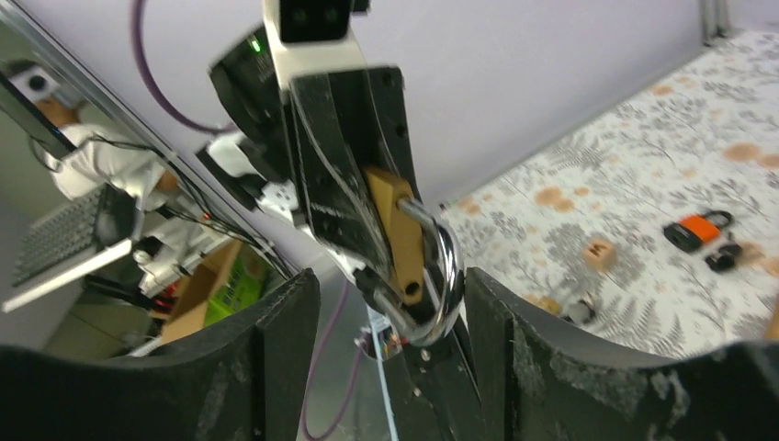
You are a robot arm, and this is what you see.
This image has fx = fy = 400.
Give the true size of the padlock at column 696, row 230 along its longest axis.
78 mm
